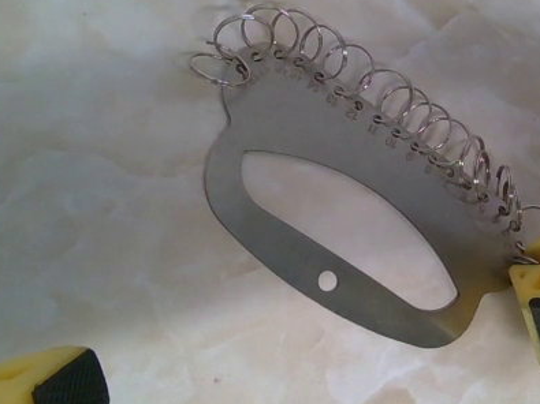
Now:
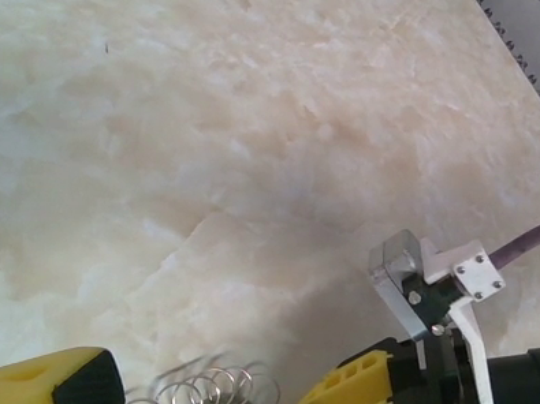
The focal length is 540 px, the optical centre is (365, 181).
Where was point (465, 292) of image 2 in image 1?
moved
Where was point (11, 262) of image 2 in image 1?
[261, 4]
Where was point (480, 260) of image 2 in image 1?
moved
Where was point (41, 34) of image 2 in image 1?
out of view
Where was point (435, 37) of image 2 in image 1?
out of view
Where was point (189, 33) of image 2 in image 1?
out of view
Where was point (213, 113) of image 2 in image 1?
out of view
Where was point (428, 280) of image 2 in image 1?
moved
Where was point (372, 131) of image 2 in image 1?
out of view
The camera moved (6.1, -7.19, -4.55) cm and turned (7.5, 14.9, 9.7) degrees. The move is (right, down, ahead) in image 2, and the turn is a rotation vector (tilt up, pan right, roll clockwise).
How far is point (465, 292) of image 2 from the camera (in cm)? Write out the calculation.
Same point in image 1: it moved, so can't triangulate
Estimated depth ≈ 23.0 cm
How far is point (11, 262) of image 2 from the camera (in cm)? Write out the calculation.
Same point in image 1: (261, 4)
Lens distortion: small
With the camera's turn undone = (261, 4) rotated by (-7.5, -14.9, -9.7) degrees = (85, 100)
Shift in y = 100 - 262 = -162 px
Pixels from centre = 100 - 181 = -81 px
Depth = (focal length · move down - pixels from centre · move ahead) / shift = (540 · (-7.19) - (-81) · (-4.55)) / (-162) = (-3882.6 - 368.55) / (-162) = -4251.15 / (-162) = 26.2 cm
